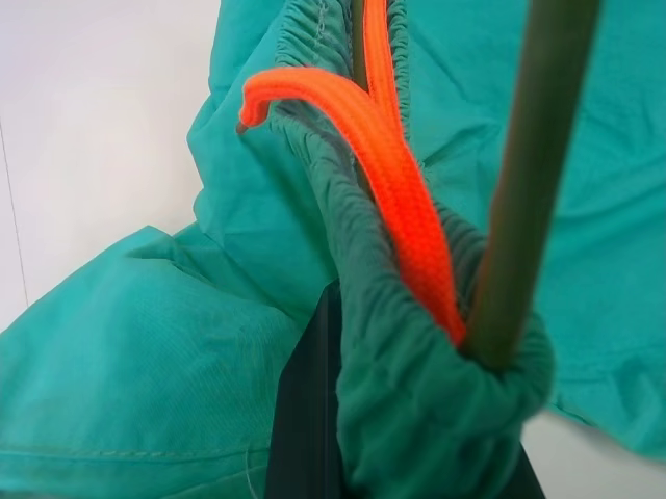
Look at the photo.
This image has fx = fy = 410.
From the viewpoint of this photo, the point at (x=289, y=33) is 9 cm away.
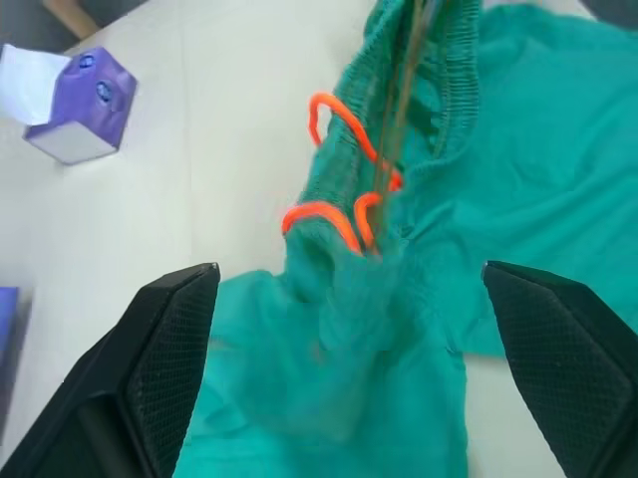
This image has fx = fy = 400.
From the viewpoint of this photo, the point at (x=603, y=232) is 21 cm away.
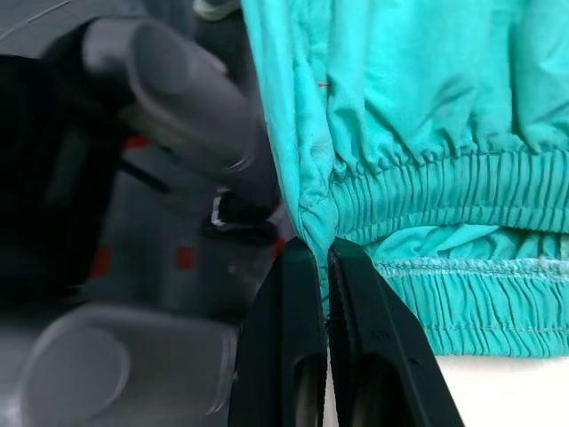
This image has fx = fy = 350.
From the viewpoint of this photo, the gathered waistband seen at (x=445, y=182) is 11 cm away.
